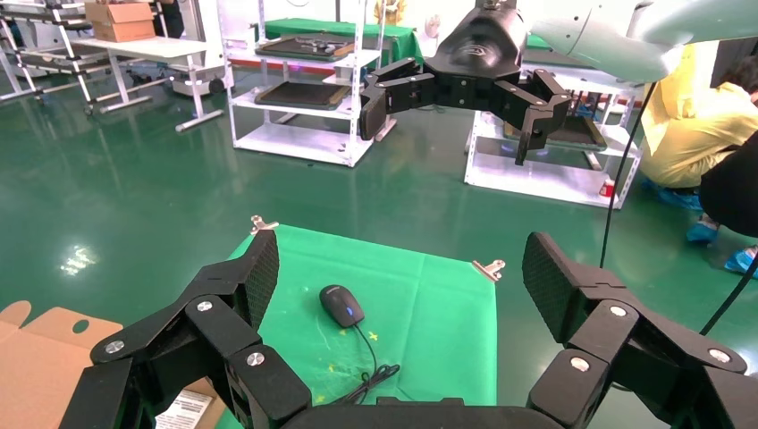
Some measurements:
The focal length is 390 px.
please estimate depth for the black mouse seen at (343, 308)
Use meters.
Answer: Seen from the camera, the black mouse seen at (343, 308) lies at a depth of 0.71 m.
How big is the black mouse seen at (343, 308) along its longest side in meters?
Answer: In the real world, the longest dimension of the black mouse seen at (343, 308) is about 0.09 m.
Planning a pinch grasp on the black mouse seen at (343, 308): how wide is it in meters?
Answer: Side to side, the width of the black mouse seen at (343, 308) is about 0.05 m.
